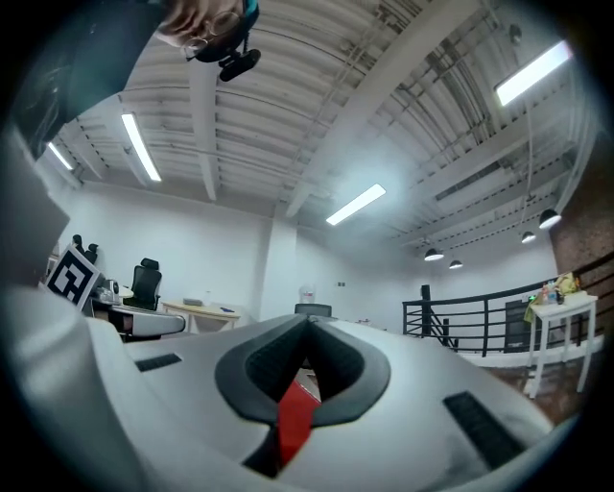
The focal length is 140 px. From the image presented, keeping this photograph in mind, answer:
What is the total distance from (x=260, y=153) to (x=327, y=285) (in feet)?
9.39

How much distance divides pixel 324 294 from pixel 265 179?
2.63 m

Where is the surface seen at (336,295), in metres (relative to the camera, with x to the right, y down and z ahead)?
(0.670, 1.172, 3.210)

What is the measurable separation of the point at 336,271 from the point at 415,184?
8.065 ft

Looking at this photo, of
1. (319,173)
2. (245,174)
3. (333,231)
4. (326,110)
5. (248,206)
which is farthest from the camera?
(333,231)

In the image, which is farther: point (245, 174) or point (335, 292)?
point (335, 292)

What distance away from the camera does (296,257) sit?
3.02 meters

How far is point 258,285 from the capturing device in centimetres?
263.3

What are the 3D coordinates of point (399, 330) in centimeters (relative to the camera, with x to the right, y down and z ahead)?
(298.3, 275.9, 383.3)

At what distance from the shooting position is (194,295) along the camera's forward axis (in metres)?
2.11

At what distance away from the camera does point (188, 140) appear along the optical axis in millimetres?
1552

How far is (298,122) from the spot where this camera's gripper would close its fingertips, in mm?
2046

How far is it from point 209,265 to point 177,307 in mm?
1146

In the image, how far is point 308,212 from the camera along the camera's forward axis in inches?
133.78

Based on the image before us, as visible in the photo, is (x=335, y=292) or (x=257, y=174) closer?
(x=257, y=174)

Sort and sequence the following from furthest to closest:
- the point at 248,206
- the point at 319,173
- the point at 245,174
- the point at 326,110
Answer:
the point at 248,206
the point at 245,174
the point at 319,173
the point at 326,110

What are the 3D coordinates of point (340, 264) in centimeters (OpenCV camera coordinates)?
(80.1, 49.1, 346.4)

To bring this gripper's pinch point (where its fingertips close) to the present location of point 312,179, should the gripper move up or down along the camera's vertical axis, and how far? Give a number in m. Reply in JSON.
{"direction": "up", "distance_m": 0.978}

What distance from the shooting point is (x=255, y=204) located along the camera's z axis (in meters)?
2.96

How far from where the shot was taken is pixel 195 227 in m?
2.38

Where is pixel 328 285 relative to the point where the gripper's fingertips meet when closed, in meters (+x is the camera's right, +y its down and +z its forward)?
(0.489, 0.876, 3.076)

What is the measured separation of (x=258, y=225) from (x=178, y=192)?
1.86m

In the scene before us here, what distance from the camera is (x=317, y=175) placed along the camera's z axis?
1.88 meters

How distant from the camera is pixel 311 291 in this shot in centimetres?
275.3

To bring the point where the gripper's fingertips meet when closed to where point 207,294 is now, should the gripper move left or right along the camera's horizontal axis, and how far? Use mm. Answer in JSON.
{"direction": "left", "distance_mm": 1419}

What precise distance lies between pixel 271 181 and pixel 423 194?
2.71 metres
